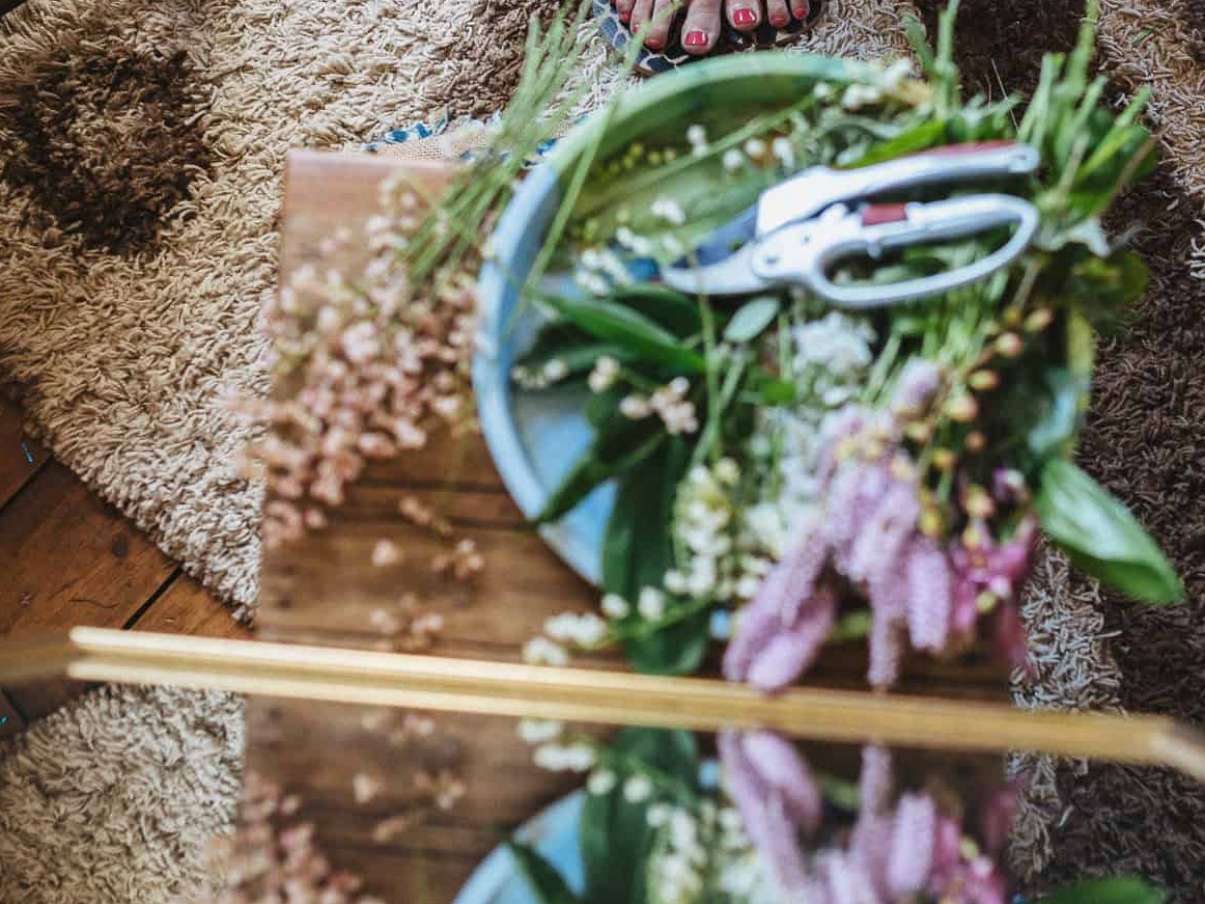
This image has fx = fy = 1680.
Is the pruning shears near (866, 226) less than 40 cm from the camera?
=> No
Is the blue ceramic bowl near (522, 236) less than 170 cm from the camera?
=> Yes
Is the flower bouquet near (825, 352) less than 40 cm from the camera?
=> No
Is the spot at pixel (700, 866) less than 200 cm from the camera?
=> Yes
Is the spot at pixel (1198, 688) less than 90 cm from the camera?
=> No
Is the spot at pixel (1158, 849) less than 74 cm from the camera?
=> No
